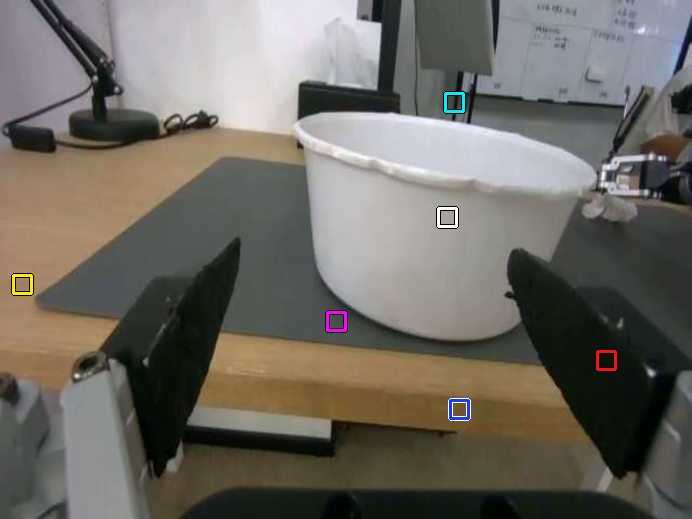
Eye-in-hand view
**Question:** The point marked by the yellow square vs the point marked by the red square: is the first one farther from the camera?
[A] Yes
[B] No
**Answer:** [A]

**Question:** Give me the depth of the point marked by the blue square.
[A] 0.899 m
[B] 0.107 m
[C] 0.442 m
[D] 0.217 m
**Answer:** [D]

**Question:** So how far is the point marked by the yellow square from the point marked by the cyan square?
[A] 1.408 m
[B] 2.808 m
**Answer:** [B]

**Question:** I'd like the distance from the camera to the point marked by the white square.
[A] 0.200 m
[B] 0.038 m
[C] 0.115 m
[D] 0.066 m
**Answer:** [A]

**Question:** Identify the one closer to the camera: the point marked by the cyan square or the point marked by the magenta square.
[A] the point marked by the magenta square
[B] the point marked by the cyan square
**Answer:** [A]

